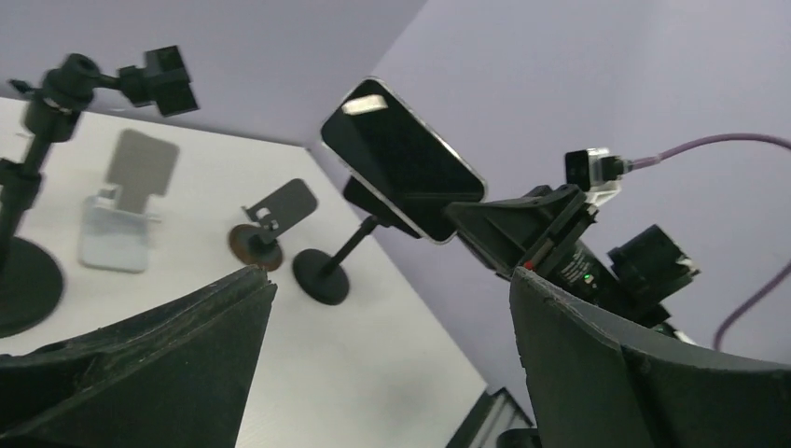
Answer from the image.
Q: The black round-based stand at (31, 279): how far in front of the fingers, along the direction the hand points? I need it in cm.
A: 11.4cm.
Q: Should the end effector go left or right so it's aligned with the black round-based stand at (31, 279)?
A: Pretty sure it's left.
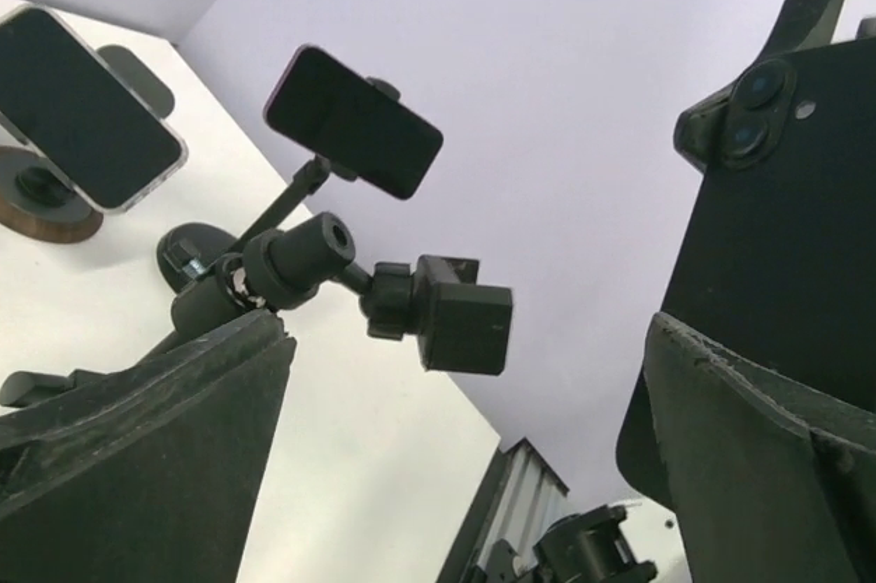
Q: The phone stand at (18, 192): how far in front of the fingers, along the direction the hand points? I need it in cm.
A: 22.4cm.
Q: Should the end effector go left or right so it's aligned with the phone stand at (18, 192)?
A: Pretty sure it's left.
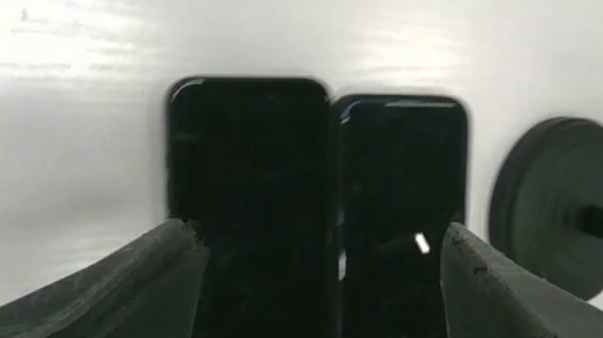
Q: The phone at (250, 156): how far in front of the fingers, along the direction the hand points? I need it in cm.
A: 7.6cm.
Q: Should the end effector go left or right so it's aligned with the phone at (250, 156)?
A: Pretty sure it's left.
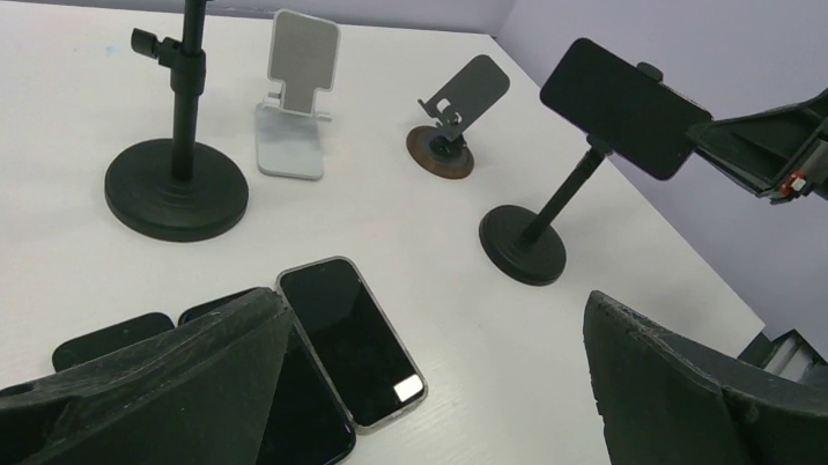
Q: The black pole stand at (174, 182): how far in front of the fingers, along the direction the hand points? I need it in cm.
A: 22.4cm.
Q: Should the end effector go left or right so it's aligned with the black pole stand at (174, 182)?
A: Pretty sure it's left.
